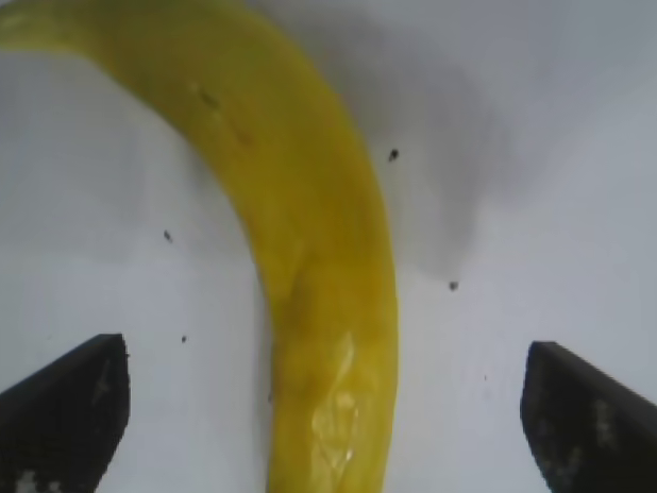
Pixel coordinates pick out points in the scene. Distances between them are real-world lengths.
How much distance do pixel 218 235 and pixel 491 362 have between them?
9.5cm

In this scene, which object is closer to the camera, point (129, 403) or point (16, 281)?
point (129, 403)

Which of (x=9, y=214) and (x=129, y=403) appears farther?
(x=9, y=214)

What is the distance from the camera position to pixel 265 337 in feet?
0.582

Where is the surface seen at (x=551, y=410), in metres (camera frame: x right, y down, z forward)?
(0.044, 0.033, 0.110)

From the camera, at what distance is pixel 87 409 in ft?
0.337

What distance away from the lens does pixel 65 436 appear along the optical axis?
9.5 centimetres

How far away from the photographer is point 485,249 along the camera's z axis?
0.166 meters

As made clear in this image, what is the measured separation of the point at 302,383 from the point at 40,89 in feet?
0.369

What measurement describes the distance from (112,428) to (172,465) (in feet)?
0.270

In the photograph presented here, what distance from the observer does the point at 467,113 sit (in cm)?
15.7

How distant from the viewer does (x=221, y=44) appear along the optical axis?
0.463 feet

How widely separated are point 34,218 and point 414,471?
145 millimetres

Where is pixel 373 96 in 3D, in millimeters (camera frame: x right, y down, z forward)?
(13, -43, 156)

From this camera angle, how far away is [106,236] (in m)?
0.169

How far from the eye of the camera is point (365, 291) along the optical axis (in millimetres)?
152

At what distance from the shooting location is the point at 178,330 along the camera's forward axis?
0.574 feet

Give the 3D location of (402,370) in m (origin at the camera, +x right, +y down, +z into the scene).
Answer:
(0.024, 0.040, 0.176)

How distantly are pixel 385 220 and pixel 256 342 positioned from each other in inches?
2.29

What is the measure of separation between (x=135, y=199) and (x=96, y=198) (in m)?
0.012
